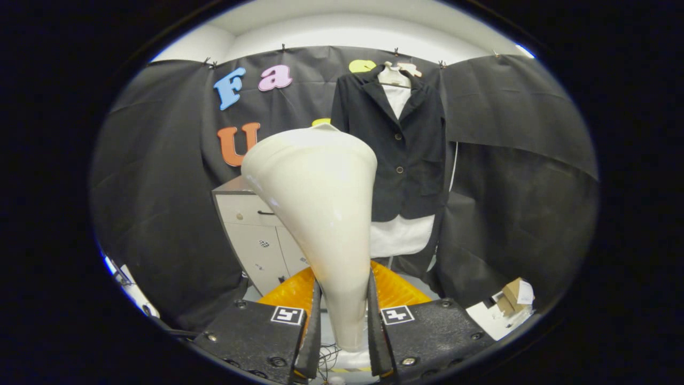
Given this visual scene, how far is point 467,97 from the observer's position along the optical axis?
69.9 cm

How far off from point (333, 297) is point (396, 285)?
0.04 metres

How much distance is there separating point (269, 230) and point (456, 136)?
4.002 ft

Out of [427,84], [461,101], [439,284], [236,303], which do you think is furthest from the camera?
[439,284]

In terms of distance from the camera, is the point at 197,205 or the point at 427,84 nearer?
the point at 427,84

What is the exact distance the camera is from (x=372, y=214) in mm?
555

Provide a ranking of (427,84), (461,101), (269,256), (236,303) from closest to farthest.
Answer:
(236,303) → (427,84) → (269,256) → (461,101)

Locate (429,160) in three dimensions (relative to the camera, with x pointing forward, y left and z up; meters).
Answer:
(0.526, -0.279, 0.152)

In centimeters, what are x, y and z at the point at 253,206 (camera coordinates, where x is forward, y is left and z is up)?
(55.7, 32.8, -2.6)

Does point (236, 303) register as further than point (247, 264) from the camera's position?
No

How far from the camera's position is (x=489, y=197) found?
762 mm

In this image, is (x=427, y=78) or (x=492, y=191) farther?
(x=427, y=78)

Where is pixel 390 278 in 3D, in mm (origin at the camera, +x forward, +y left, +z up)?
(109, -32, -64)

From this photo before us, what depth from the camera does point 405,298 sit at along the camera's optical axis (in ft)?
0.28

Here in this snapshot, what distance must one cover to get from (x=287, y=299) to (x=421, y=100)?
26.15 inches

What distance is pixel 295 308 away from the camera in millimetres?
69

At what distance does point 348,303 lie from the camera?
100 millimetres

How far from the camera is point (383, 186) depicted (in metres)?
0.53

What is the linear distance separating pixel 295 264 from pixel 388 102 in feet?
2.58

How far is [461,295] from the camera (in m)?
0.81

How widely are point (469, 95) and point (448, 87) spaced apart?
22.9 centimetres

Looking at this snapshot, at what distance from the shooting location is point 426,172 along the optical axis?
54.0 centimetres

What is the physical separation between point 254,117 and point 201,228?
80.2 cm
